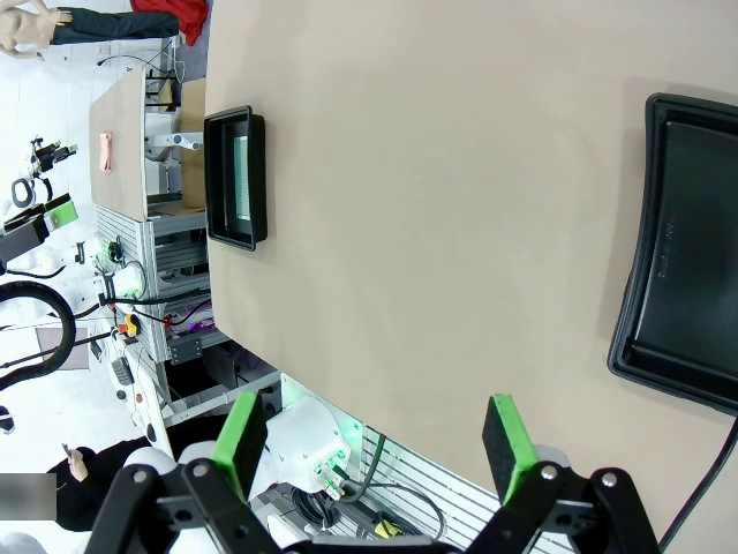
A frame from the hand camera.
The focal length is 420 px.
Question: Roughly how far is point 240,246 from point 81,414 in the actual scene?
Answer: Around 288.2 cm, point to point.

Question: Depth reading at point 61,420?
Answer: That's 229.8 cm.

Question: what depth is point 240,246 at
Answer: Its depth is about 54.6 cm.

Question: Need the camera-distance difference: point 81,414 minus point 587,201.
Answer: About 215.3 cm.

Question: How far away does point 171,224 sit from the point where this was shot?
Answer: It's 152.9 cm away.

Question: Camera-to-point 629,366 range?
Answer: It's 24.2 cm away.

